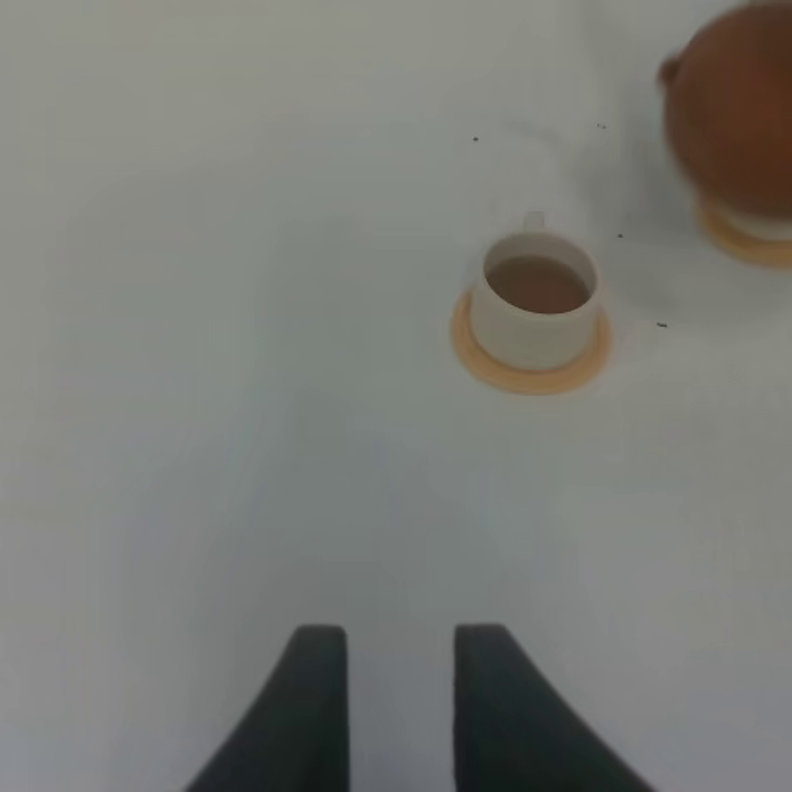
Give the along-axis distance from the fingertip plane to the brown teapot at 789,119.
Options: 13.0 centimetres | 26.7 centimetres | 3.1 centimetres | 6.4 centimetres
26.7 centimetres
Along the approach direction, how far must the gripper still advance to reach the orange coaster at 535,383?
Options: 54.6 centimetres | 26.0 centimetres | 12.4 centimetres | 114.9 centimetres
26.0 centimetres
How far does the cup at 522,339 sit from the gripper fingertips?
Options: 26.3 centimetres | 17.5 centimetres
26.3 centimetres
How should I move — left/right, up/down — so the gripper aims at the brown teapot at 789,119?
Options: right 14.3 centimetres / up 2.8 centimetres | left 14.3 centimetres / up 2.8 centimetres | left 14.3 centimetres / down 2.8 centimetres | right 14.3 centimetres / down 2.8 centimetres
right 14.3 centimetres / up 2.8 centimetres
